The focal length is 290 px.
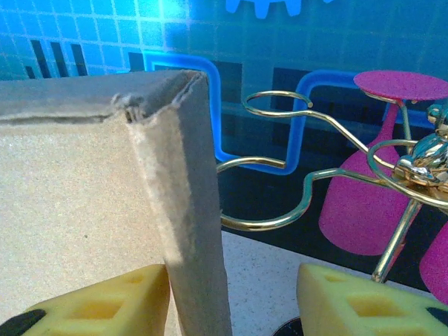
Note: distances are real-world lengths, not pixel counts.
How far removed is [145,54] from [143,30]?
1.21 inches

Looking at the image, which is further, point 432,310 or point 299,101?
point 299,101

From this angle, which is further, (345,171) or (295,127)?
(295,127)

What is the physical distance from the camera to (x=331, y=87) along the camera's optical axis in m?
0.330

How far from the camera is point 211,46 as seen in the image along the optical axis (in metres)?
0.363

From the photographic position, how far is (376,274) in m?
0.161

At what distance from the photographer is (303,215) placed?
43.7 centimetres

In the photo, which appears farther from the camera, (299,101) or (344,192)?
(299,101)

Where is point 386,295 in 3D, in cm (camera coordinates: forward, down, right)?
(6.8, 3.1, 3.9)

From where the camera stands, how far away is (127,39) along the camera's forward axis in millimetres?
407

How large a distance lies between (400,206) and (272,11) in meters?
0.241

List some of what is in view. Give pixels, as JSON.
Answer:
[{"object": "gold wire stand", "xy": [310, 190]}]

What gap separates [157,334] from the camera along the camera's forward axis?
80mm

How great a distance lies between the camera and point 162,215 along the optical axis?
0.236 ft

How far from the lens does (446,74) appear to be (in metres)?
0.281

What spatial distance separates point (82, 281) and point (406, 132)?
0.208 m

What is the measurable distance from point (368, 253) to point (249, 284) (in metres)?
0.193

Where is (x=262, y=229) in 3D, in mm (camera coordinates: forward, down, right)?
(111, 24, 15)
